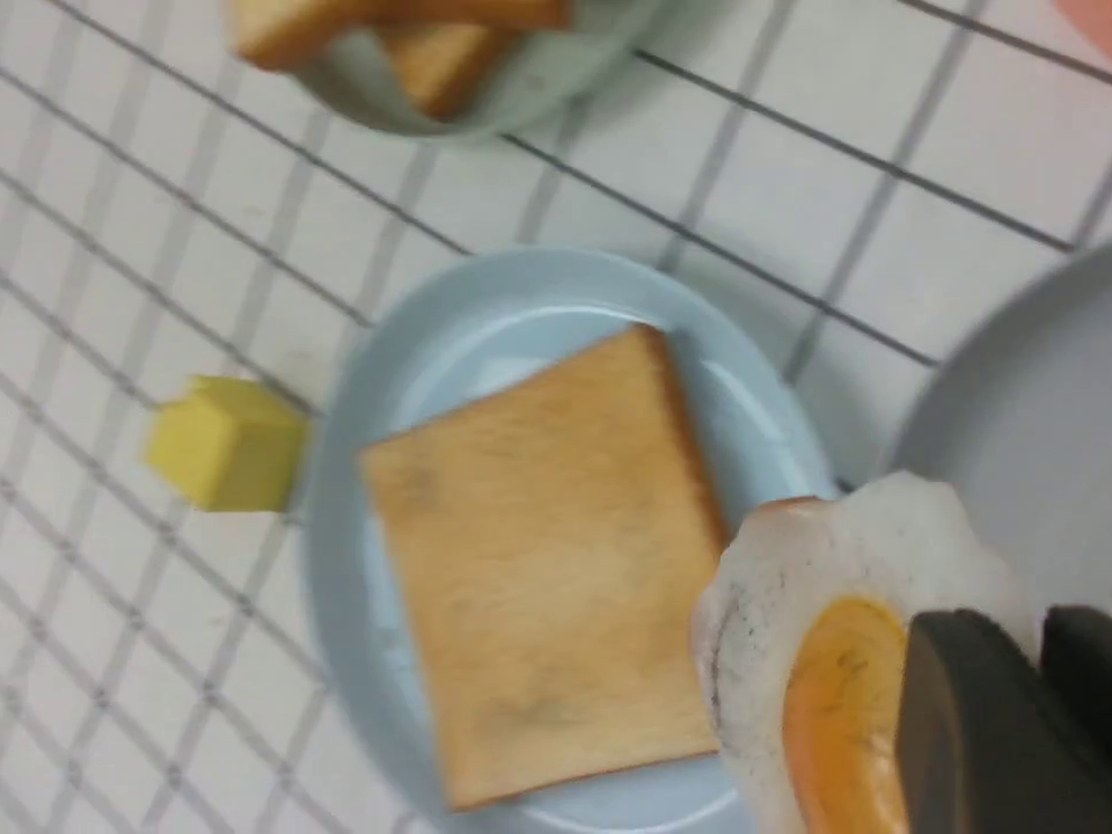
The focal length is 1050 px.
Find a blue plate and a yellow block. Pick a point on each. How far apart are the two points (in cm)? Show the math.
Blue plate: pixel (518, 308), depth ≈ 31.2 cm
Yellow block: pixel (225, 450), depth ≈ 35.0 cm
Offset in the image plane ≈ 10.9 cm
Depth offset = 35.0 - 31.2 = 3.8 cm
Total distance = √(offset in the image plane² + depth offset²) = √(10.9² + 3.8²) = 11.5 cm
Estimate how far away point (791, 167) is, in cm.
28.4
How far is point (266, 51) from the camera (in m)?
0.303
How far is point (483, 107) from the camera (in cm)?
31.6
